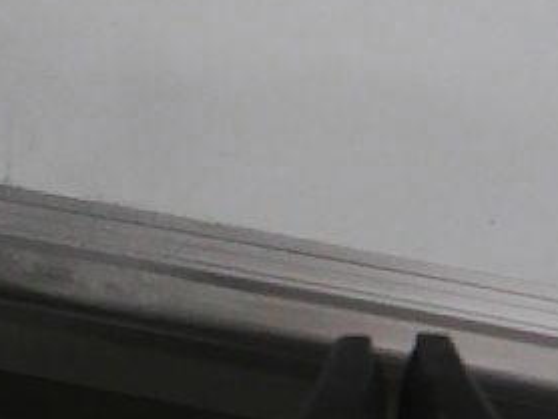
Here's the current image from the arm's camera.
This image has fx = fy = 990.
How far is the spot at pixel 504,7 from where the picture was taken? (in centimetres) 18.4 cm
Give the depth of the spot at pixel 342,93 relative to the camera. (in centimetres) 18.9 cm
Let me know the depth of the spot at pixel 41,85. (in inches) 7.8 in
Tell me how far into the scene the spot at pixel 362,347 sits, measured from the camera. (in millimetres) 109 mm
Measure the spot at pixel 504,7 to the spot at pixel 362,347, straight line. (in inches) 3.9 in
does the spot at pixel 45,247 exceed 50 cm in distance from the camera no
